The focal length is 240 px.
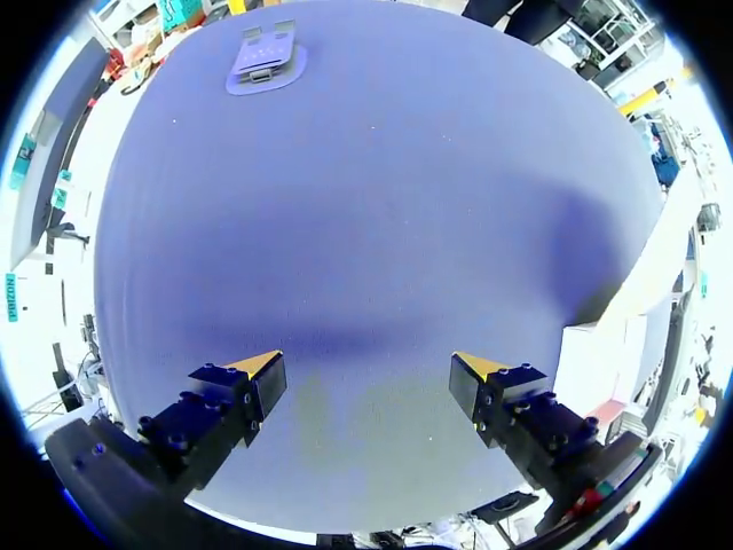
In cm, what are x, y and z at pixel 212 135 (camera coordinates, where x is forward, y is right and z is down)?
(15.5, -13.7, -11.6)

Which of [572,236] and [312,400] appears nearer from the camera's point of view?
[312,400]

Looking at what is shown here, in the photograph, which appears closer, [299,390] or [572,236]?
[299,390]

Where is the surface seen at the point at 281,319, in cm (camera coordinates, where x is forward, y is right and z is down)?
(15.3, -5.9, 3.4)

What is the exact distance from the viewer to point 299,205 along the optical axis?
159 millimetres

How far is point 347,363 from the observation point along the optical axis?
156 millimetres

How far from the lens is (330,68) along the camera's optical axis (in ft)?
0.555

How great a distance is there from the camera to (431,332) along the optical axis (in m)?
0.162

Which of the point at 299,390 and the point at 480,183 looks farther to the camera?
the point at 480,183

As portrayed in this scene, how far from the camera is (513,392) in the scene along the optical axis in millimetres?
60

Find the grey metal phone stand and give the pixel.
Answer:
(266, 60)

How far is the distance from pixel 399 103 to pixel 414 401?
0.792 feet

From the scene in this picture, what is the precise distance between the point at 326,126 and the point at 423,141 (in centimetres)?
7.7

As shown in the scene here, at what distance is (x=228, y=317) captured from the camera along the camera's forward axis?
14.9 cm

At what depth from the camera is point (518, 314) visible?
0.559 feet

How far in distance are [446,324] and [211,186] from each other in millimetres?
208

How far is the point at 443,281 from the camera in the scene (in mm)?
166

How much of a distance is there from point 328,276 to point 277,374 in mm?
76
